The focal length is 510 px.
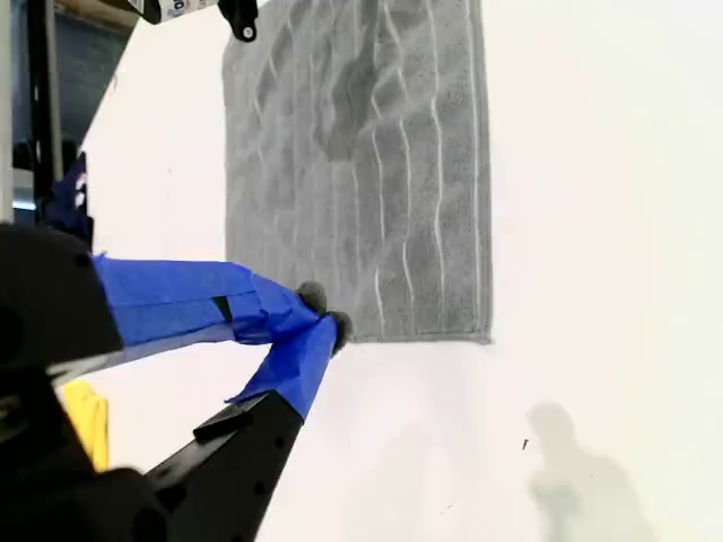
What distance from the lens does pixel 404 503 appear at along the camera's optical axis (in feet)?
0.980

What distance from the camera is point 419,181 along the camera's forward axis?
0.314m

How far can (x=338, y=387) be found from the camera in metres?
0.356

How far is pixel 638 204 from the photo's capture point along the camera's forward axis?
0.728 ft

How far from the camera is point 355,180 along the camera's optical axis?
357mm

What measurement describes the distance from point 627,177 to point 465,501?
0.179m

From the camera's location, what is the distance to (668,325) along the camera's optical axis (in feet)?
0.685

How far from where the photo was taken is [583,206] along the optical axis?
0.787 feet

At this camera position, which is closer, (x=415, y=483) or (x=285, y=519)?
(x=415, y=483)

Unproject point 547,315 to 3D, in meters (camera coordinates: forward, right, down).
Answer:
(0.248, 0.088, 0.022)

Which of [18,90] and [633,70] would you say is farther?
[18,90]

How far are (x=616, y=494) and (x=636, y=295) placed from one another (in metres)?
0.084

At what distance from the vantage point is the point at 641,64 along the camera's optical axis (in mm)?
226

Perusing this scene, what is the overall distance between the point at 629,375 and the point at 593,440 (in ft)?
0.110

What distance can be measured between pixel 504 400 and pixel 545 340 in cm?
3.8

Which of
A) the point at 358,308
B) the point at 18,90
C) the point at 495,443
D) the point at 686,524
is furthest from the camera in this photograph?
the point at 18,90

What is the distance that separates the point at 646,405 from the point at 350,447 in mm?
190

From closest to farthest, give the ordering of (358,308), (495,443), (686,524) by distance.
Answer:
(686,524)
(495,443)
(358,308)

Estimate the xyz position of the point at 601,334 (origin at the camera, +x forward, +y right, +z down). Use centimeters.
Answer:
(22.8, 10.5, 2.9)

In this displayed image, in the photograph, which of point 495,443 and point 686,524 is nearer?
point 686,524

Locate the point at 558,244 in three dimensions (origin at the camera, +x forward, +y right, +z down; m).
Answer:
(0.247, 0.093, -0.013)

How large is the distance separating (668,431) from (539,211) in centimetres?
11.2

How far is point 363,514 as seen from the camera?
1.063ft
